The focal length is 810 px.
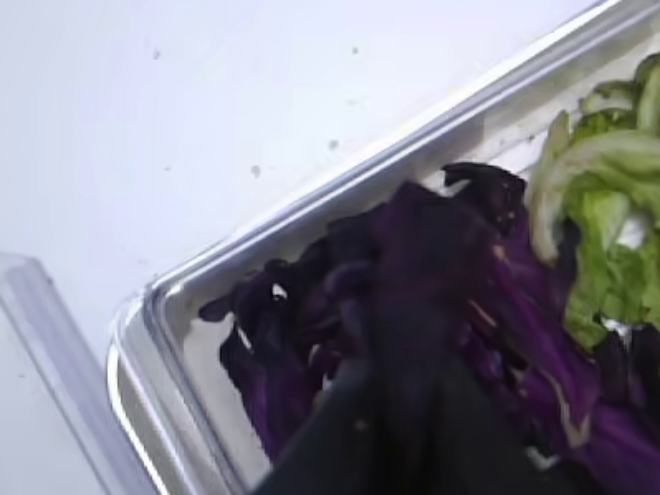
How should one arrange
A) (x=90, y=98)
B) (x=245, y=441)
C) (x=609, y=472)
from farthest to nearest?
1. (x=90, y=98)
2. (x=245, y=441)
3. (x=609, y=472)

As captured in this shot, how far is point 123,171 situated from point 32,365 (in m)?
0.067

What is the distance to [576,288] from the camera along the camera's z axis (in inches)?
8.81

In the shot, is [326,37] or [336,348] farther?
[326,37]

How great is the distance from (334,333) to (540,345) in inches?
2.22

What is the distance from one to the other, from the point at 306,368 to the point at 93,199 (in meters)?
0.096

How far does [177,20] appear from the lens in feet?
0.890

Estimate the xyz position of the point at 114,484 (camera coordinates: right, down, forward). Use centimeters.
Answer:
(-6.6, 7.3, 25.9)

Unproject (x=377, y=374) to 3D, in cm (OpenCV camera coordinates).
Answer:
(0.7, 1.7, 11.0)

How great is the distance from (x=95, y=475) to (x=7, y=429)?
3.2 centimetres

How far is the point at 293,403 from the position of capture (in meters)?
0.222

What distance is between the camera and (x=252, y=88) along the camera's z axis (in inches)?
10.41

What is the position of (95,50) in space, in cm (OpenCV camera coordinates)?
(-7.7, -6.5, 27.5)

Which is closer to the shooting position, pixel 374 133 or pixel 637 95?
pixel 637 95

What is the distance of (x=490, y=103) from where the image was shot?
242 millimetres

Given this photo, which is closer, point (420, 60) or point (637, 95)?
point (637, 95)

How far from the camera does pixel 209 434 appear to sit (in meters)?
0.253

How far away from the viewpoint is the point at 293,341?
225 millimetres

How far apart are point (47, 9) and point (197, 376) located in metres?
0.133

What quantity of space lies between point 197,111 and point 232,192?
29 mm

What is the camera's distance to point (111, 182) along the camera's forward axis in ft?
0.883

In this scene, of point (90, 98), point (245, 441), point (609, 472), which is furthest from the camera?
point (90, 98)

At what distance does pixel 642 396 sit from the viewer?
8.73 inches
